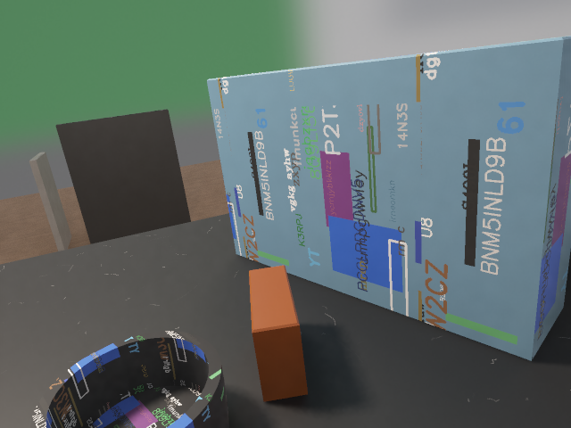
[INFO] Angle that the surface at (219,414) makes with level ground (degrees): 88 deg
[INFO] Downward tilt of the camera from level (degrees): 19 deg
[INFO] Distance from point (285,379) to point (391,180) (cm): 10.4 centimetres
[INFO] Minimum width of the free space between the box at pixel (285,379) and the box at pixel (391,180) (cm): 4.0 centimetres
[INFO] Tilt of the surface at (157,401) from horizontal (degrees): 0 deg
